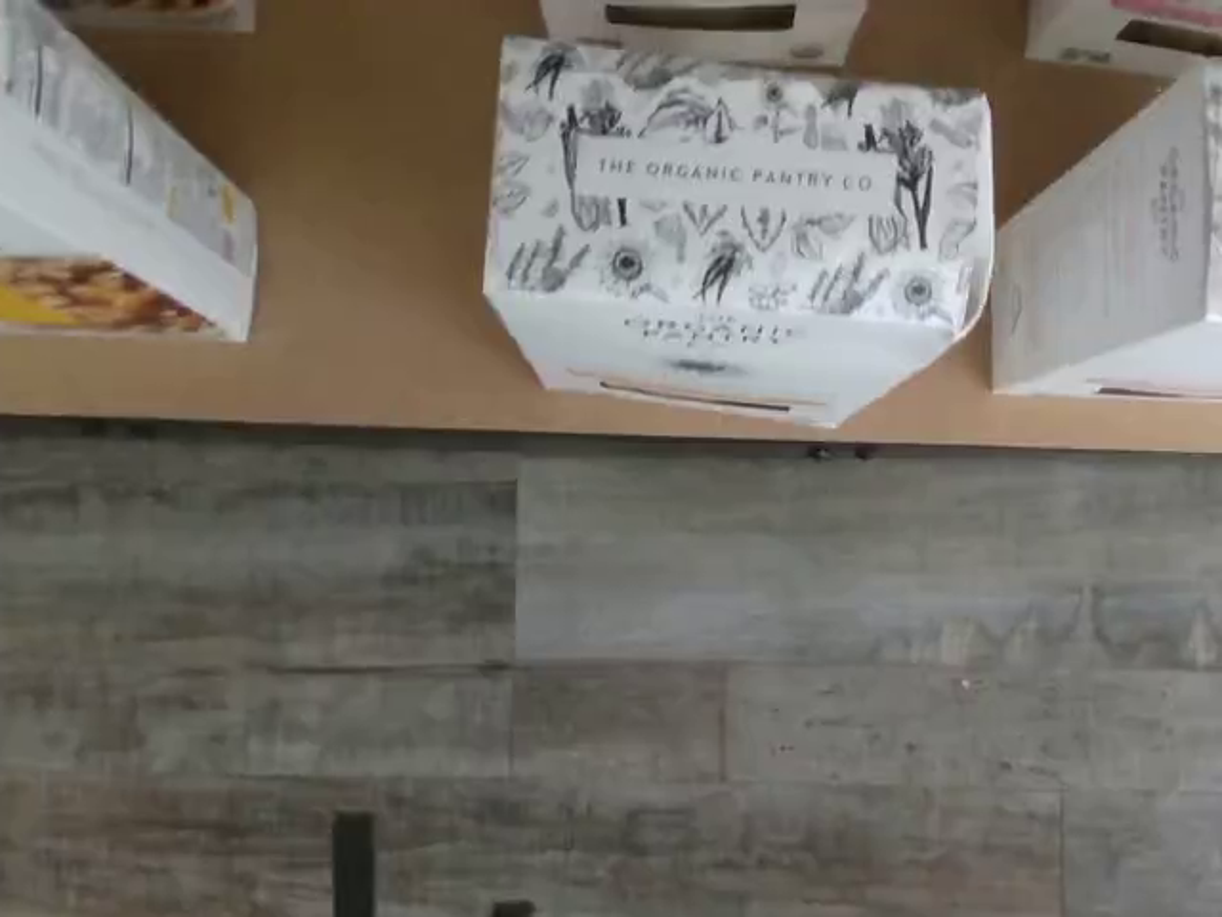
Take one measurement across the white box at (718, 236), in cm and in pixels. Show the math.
Physical size ≈ 12.1 cm
Edge pixels: (492, 210), (989, 269)
Size in pixels = sqrt((989 - 492)^2 + (269 - 210)^2) = 500 px
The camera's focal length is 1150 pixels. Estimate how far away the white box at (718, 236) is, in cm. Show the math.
Distance = focal length * physical size / size in pixels = 1150 * 12.1 / 500 = 27.8 cm
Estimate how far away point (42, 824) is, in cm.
52.8
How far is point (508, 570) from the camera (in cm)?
53.2
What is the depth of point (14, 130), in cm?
28.5
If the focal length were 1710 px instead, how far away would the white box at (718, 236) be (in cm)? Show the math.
Distance = focal length * physical size / size in pixels = 1710 * 12.1 / 500 = 41.4 cm
